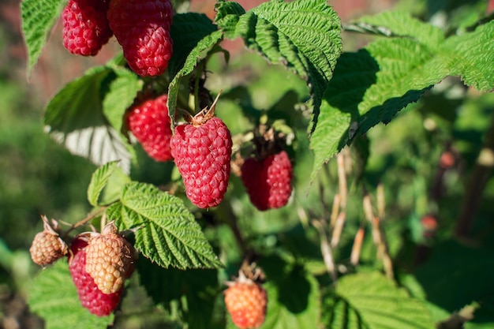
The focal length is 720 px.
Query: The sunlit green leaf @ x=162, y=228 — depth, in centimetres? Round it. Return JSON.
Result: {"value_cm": 24}
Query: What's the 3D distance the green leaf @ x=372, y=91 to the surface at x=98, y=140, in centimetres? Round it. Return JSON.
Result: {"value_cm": 12}
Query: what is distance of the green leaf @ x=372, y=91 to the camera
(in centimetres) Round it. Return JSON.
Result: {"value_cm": 26}
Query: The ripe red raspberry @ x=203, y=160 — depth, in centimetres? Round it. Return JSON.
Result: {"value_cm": 23}
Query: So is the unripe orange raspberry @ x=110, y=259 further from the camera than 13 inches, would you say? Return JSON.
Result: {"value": false}
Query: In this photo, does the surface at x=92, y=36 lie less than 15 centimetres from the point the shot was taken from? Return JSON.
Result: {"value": false}
